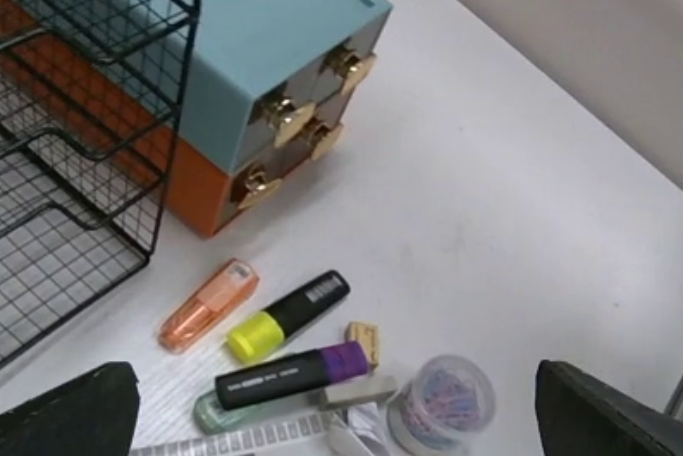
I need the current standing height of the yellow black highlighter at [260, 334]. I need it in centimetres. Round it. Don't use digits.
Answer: Two centimetres.
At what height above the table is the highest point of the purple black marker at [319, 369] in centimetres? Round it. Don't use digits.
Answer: Three centimetres.
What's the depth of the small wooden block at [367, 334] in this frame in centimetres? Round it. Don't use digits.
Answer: Fifty centimetres.
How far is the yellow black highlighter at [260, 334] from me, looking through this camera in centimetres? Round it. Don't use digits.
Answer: Forty-six centimetres.
